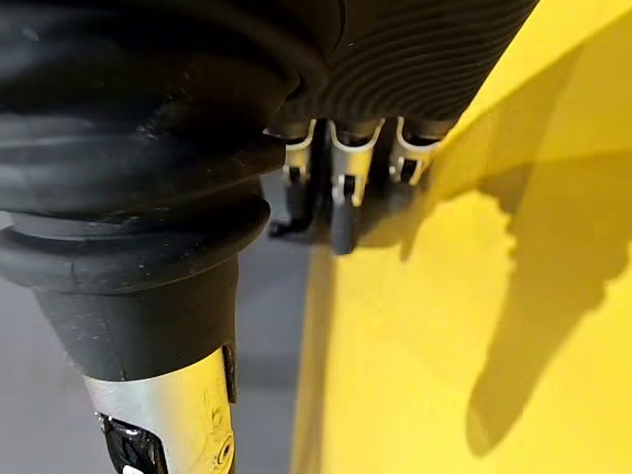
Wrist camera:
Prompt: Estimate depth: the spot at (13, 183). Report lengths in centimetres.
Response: 4.0

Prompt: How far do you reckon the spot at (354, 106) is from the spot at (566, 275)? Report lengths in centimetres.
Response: 6.8

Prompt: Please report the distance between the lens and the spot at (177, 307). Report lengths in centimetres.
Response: 5.4

